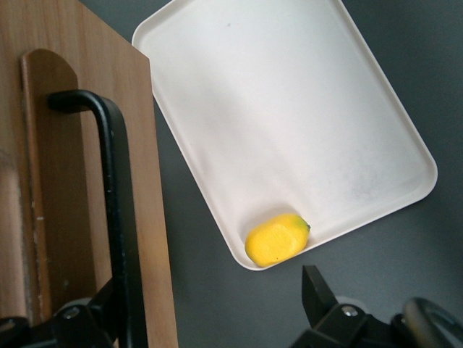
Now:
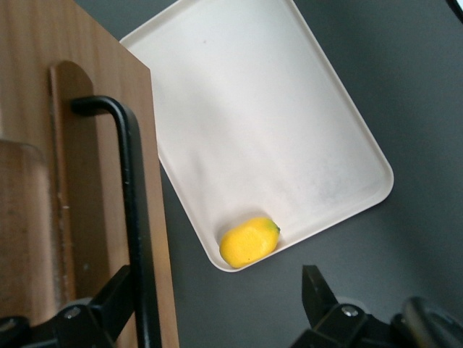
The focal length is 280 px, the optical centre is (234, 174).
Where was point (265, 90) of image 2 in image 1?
[294, 76]
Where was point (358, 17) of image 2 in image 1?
out of view
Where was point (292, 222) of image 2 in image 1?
[322, 219]
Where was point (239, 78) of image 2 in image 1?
[267, 64]
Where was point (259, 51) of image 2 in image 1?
[288, 34]
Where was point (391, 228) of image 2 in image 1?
[433, 228]
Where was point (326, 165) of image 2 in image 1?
[361, 158]
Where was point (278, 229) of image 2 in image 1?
[309, 227]
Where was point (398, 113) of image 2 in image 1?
[445, 101]
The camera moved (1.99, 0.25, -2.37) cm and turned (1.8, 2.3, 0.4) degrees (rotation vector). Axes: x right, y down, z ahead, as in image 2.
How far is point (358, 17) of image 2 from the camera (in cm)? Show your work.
In image 1: out of view, so can't triangulate
Depth by eye ≈ 36.8 cm
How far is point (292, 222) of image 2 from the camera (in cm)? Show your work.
In image 1: (322, 219)
Lens distortion: small
With the camera's turn undone = (322, 219) rotated by (-1.8, -2.3, -0.4) degrees = (311, 227)
Disparity in x = 311 - 292 = 19 px
Pixels from centre = 311 - 234 = 77 px
Depth = (focal length * move right - pixels from centre * move ahead) / disparity = (280 * 1.99 - 77 * (-2.37)) / 19 = (557.2 - (-182.49)) / 19 = 739.69 / 19 = 38.9 cm
